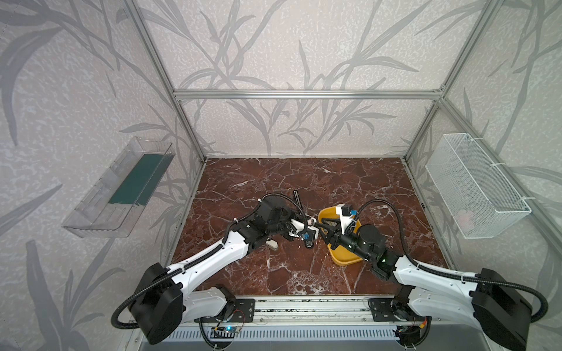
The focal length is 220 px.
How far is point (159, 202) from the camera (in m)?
0.91
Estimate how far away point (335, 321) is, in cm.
74.2
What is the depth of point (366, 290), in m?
0.80
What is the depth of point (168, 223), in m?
0.96
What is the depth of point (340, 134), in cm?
117.1
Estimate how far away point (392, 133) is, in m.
1.17
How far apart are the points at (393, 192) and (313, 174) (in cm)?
41.5
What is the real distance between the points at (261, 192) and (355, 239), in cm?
56.1
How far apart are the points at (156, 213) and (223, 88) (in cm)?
60.2
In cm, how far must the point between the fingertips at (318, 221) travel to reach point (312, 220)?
2.1
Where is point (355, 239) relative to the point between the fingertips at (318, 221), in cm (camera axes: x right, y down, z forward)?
10.6, 3.7, -9.5
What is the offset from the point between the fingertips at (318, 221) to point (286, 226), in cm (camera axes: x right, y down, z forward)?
-11.2, -0.6, -9.5
